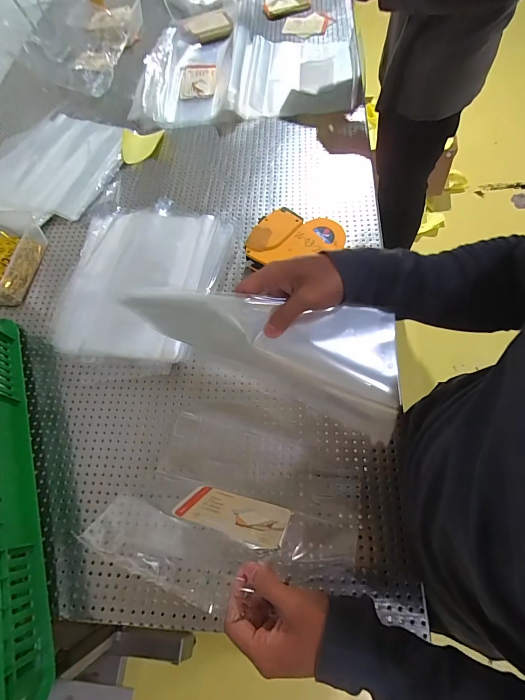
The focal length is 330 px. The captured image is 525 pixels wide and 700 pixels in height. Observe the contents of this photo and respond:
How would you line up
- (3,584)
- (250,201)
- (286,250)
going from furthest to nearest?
1. (250,201)
2. (286,250)
3. (3,584)

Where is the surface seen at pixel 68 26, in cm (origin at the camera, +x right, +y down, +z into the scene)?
(-54.3, -90.2, 93.0)

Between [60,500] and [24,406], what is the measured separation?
0.571ft

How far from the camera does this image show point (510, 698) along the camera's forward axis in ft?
0.873

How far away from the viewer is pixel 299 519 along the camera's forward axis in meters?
0.484

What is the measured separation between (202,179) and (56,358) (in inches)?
19.46

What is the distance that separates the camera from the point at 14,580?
0.439m

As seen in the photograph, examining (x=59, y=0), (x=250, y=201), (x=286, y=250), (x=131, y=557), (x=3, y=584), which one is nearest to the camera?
(x=3, y=584)

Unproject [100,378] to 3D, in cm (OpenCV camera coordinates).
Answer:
(-28.6, 5.1, 58.9)

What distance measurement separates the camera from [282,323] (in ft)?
1.122

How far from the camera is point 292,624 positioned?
279 millimetres

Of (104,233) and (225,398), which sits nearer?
(225,398)

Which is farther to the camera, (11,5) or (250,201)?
(11,5)

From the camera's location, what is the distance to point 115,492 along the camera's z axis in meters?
0.517

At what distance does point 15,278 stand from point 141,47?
80.4 cm

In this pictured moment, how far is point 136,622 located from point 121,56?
130.1cm

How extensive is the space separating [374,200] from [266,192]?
0.764 feet

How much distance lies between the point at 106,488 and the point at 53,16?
4.050 feet

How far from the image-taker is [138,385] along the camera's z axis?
1.897ft

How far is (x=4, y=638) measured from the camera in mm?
382

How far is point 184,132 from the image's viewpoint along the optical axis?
84.0 cm

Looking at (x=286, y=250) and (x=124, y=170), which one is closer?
(x=286, y=250)

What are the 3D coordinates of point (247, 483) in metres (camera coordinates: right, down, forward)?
(-0.023, 0.202, 0.505)
